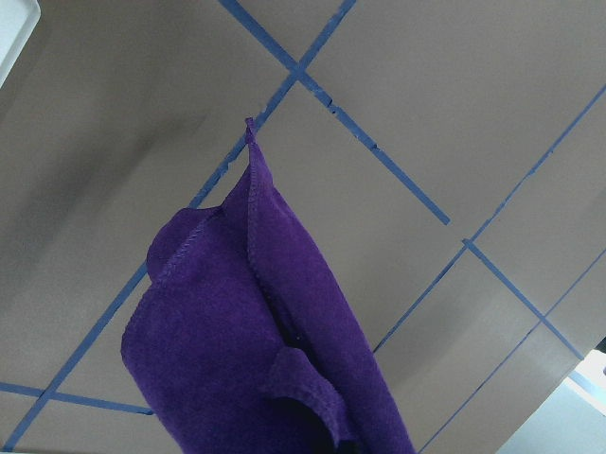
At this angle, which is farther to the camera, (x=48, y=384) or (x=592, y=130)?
(x=592, y=130)

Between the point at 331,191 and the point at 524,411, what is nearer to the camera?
the point at 331,191

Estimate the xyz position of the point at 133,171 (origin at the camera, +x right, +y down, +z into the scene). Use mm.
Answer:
(-143, -49, 370)

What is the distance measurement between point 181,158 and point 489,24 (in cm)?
35.4

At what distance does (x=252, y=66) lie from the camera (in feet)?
1.224

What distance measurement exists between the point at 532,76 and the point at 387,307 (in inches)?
14.09

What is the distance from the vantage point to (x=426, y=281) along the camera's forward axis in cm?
65.5

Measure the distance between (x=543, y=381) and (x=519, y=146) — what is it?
0.813 metres

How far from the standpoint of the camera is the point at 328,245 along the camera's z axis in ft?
1.709

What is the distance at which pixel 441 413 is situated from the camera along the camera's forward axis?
0.926m

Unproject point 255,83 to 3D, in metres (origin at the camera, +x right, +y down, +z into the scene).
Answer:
(-0.042, -0.127, 0.382)

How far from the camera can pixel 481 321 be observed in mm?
800

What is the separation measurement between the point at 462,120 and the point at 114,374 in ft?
1.589

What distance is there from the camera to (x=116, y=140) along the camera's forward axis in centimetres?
35.1

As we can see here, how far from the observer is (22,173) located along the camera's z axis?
0.331 metres

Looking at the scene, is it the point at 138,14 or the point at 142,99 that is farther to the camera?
the point at 142,99

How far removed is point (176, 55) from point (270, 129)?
0.105m

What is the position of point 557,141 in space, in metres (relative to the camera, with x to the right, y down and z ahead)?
(0.367, -0.128, 0.636)

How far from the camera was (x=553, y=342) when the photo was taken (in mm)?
1029

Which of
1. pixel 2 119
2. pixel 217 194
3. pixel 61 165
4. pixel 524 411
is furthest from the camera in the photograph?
pixel 524 411

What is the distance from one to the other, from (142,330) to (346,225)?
314mm

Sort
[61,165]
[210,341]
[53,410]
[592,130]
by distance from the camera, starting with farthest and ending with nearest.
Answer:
1. [592,130]
2. [53,410]
3. [61,165]
4. [210,341]

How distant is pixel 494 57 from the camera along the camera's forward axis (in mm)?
497
